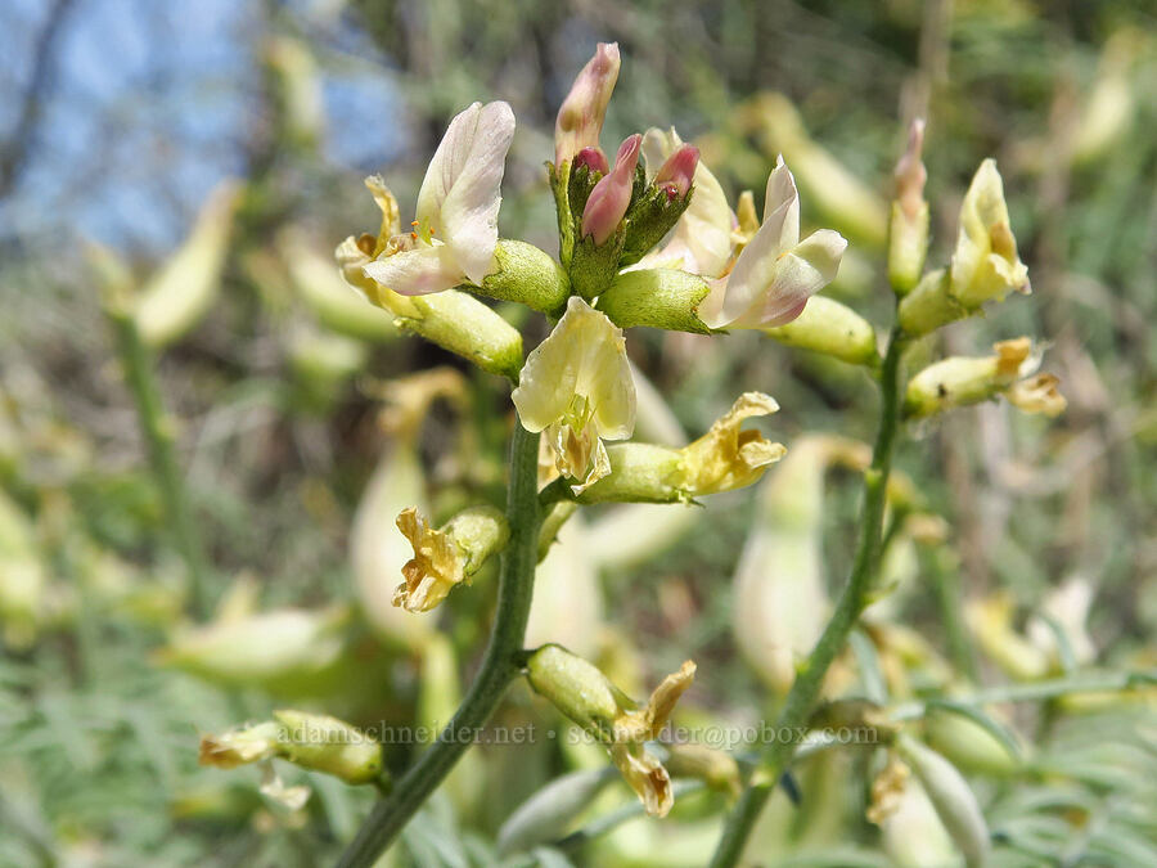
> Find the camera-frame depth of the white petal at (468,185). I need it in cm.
About 9.5 centimetres
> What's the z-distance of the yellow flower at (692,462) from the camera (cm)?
About 10.3 centimetres
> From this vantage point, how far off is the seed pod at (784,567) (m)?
About 0.179 metres
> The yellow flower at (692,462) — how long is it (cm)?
About 1.2 centimetres
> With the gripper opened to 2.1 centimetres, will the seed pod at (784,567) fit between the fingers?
Yes
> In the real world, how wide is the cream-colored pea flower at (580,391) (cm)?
About 0.7 centimetres
